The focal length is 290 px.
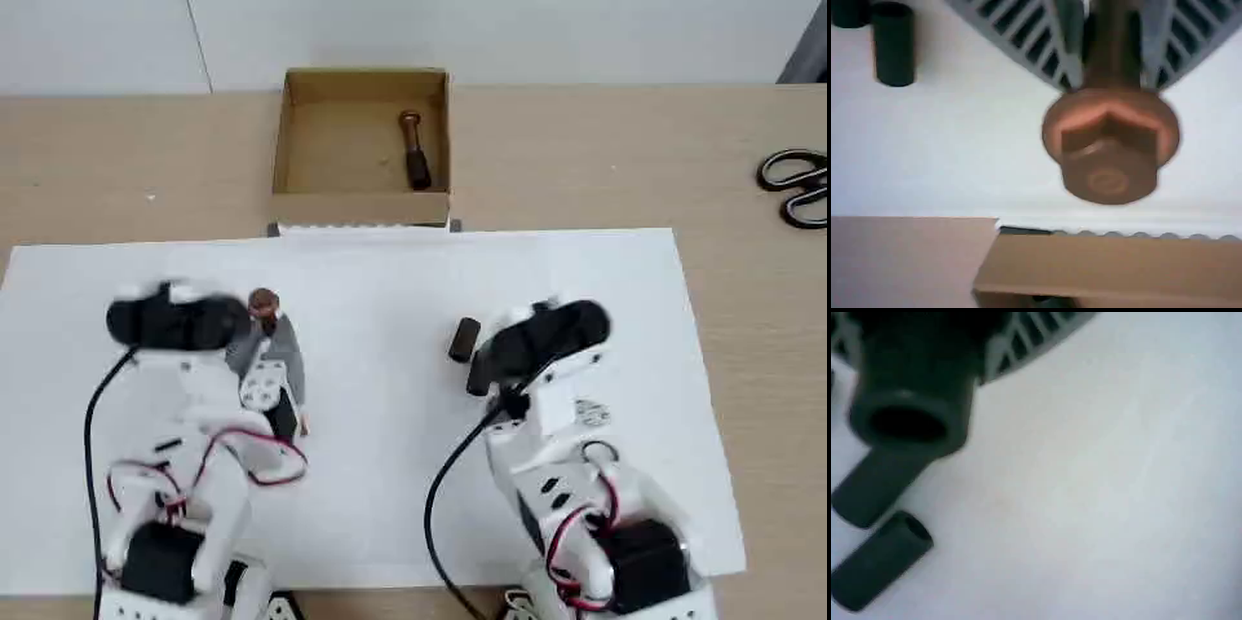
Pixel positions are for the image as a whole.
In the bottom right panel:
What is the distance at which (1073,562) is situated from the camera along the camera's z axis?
0.701 feet

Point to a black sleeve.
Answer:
(911,408)
